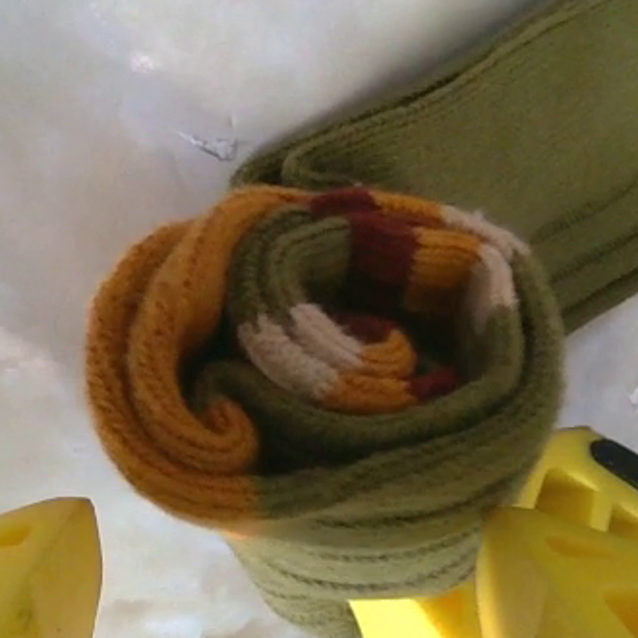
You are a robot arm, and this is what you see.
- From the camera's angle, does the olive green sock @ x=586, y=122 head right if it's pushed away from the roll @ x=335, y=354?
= yes
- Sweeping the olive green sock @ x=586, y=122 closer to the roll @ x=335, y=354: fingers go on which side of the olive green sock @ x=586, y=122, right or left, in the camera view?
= right
